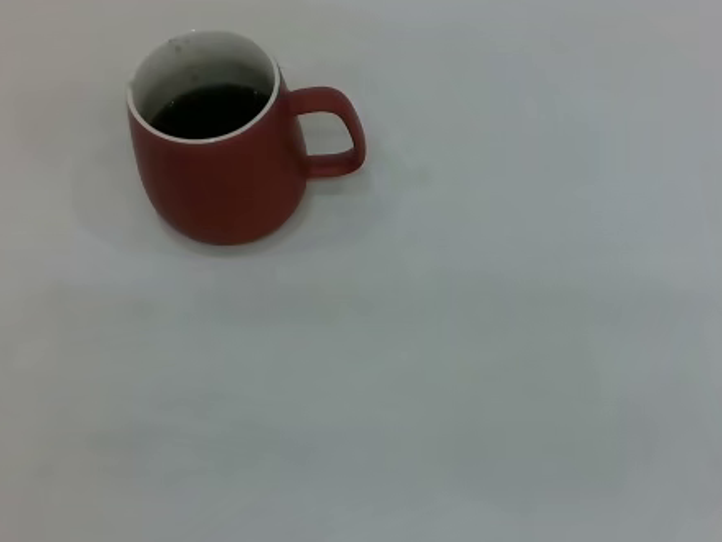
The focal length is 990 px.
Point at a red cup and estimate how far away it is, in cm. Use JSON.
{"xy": [221, 151], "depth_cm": 51.5}
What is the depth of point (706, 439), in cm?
50.4
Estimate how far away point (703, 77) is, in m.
0.621
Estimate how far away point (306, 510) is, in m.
0.491
